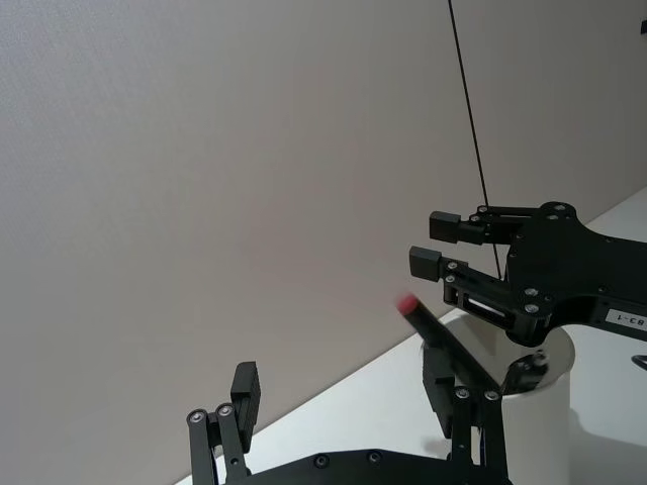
How far back from the lens is the spot at pixel (217, 278)?
a) 14.3 in
b) 20.4 in
a

How far back from the lens is the cup near (547, 425)?
a) 8.8 in
b) 36.0 in
c) 17.8 in
d) 73.0 in
a

How far back from the lens is the spot at pixel (187, 40)?
a) 12.8 in
b) 7.8 in
c) 20.9 in
a

How far back from the lens is the spot at pixel (41, 129)?
a) 21.1 in
b) 73.8 in
c) 11.3 in
d) 39.5 in
c

How far back from the lens is the spot at pixel (625, 208)?
a) 53.8 in
b) 36.9 in
c) 25.3 in
d) 17.3 in
c

How far back from the lens is the spot at pixel (577, 381)?
a) 90.1 in
b) 25.6 in
c) 13.6 in
d) 48.0 in
c

From the spot at pixel (591, 151), how far is the cup near (547, 425)?
a) 43.9 in
b) 21.2 in
c) 10.2 in
b

Tell me the distance from the viewpoint to the spot at pixel (322, 280).
a) 35.6 in
b) 77.7 in
c) 169.7 in
d) 16.3 in
d

